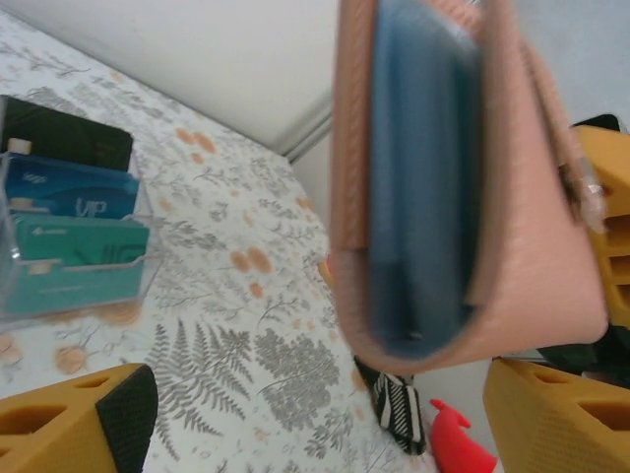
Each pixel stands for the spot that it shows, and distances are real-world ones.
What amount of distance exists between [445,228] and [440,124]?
1.8 centimetres

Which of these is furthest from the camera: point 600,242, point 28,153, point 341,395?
point 341,395

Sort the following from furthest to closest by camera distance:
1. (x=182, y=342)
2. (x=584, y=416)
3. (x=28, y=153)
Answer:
1. (x=182, y=342)
2. (x=28, y=153)
3. (x=584, y=416)

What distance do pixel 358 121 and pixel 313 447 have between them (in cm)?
36.9

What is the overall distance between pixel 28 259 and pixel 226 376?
18.0cm

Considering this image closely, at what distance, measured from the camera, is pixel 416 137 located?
66 mm

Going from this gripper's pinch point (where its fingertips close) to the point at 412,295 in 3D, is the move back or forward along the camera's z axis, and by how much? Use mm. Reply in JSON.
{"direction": "back", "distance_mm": 27}

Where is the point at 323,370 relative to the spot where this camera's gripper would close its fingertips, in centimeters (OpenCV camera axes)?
(1.3, 12.2, 36.3)

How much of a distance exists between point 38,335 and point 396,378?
17.75 inches

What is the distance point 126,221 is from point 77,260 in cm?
4.5

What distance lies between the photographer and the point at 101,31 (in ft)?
1.650

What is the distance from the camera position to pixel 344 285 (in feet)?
0.226

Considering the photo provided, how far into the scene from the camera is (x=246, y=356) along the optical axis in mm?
369

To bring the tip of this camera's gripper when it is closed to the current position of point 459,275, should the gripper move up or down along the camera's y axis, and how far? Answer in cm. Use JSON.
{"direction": "up", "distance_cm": 2.9}

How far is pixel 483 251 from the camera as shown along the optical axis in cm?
6.1

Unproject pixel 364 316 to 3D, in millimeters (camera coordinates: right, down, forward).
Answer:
(9, 14, 68)

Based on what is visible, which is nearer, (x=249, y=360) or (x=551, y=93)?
(x=551, y=93)

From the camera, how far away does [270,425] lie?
1.113 feet

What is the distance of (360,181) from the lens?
0.069 metres

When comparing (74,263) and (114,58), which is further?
(114,58)

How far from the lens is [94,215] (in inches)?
10.51

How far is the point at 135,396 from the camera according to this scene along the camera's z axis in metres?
0.085

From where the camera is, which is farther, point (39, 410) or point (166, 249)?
point (166, 249)

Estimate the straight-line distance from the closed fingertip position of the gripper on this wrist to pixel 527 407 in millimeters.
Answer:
44

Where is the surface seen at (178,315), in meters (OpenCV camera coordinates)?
(-0.114, 0.068, 0.332)

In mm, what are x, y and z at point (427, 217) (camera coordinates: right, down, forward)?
(20, -3, 65)
